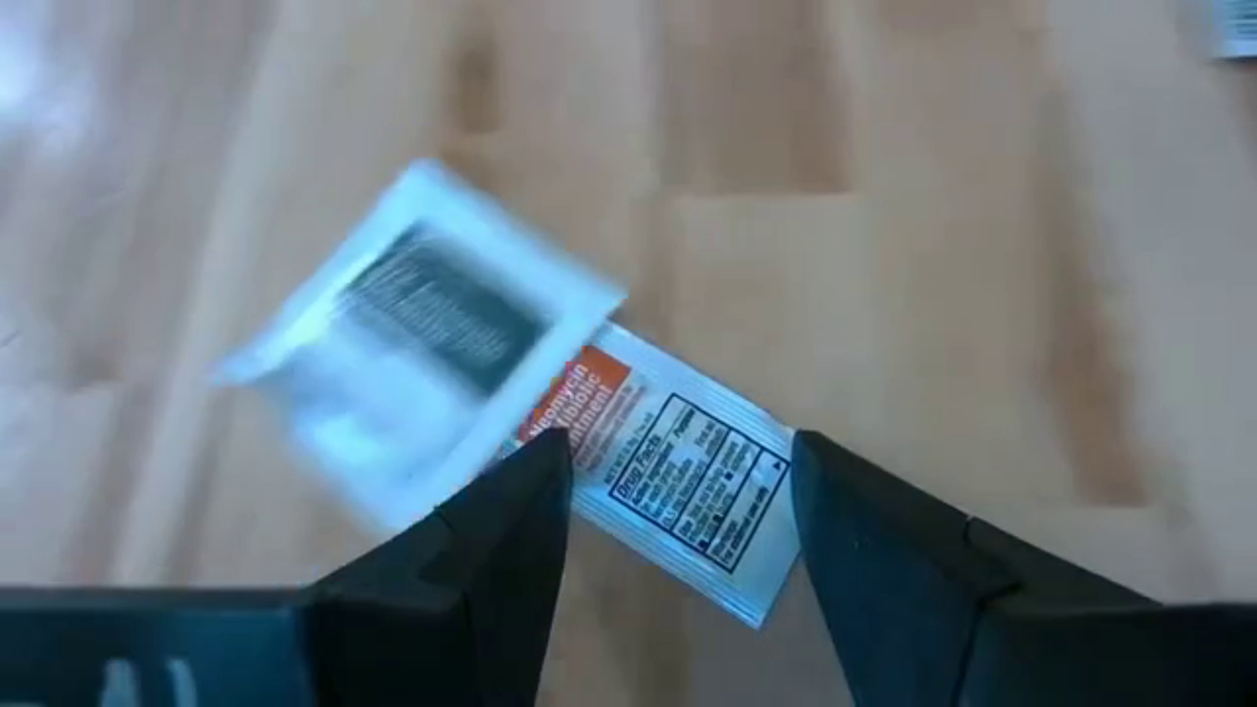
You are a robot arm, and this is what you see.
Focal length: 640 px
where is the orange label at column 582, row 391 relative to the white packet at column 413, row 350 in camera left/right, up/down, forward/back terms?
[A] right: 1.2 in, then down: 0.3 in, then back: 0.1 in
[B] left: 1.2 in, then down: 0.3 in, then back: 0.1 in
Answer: A
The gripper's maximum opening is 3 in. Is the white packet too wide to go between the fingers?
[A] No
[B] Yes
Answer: A
